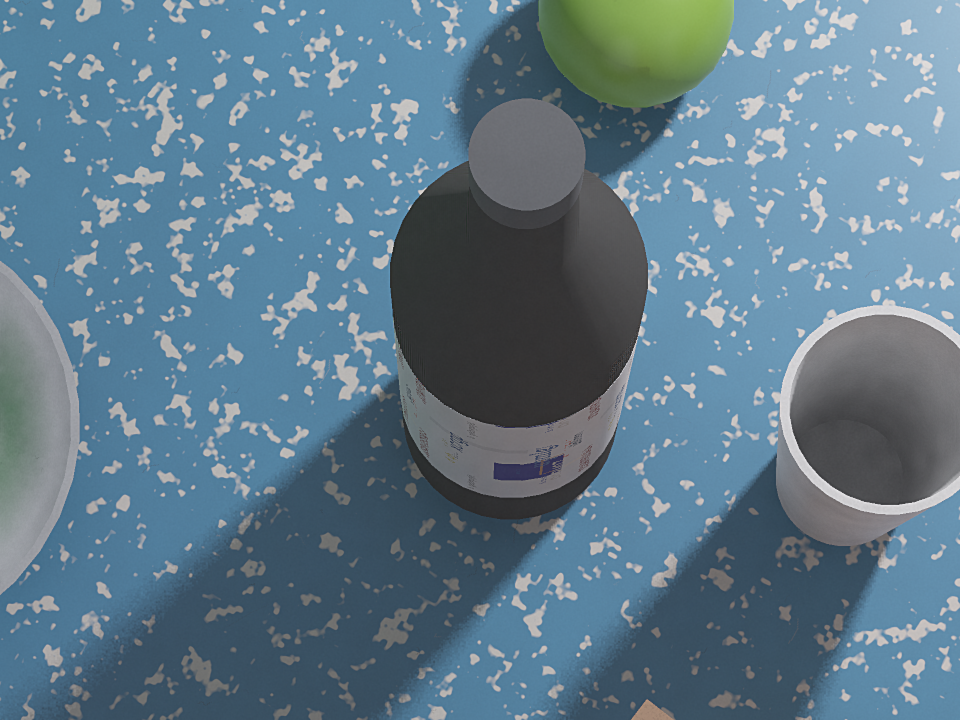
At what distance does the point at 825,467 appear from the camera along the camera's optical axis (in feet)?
3.406

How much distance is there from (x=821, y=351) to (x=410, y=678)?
0.621 ft

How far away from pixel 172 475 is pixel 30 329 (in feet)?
0.234

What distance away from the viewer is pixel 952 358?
3.106 feet

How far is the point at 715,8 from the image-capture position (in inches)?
40.44

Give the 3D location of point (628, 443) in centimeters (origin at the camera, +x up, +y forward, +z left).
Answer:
(-3.0, 104.4, -5.3)

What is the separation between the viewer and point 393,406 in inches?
41.22

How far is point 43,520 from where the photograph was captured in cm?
100.8

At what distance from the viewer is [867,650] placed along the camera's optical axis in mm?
1027

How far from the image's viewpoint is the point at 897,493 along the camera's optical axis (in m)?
1.036

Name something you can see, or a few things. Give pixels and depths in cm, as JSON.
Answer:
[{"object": "cup", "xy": [869, 424], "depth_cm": 104.0}]

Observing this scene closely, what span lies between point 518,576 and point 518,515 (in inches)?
0.85

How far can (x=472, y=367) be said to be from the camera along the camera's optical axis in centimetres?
84.8

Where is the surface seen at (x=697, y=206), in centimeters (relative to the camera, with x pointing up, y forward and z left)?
(5.5, 106.5, -7.8)

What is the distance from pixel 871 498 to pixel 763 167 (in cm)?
12.8
